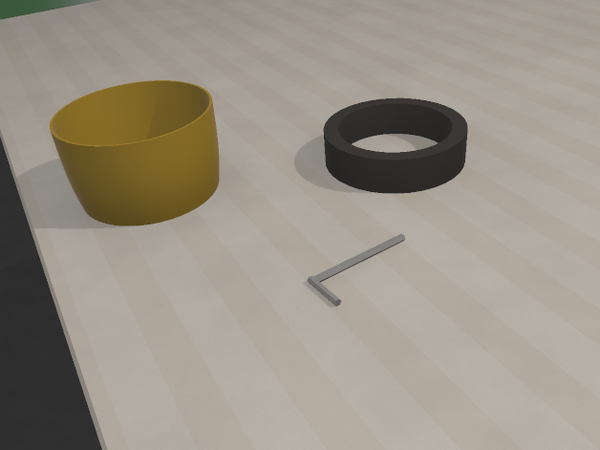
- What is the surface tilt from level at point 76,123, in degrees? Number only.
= 89
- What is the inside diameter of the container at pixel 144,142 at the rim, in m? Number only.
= 0.097
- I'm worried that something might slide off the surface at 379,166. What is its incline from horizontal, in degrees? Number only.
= 90
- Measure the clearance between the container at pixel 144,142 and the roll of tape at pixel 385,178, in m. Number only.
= 0.070
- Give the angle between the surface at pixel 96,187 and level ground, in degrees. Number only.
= 87
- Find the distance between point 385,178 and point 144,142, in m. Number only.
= 0.146
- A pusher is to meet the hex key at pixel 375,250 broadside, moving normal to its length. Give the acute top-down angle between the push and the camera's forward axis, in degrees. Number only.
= 34
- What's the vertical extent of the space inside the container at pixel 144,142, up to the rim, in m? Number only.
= 0.052
